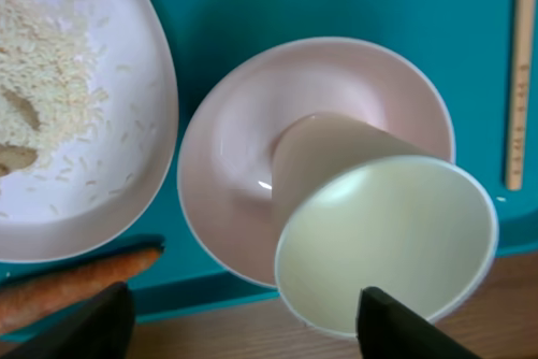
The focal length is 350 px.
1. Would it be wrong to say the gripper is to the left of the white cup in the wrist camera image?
no
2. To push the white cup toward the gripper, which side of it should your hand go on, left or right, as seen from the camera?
right
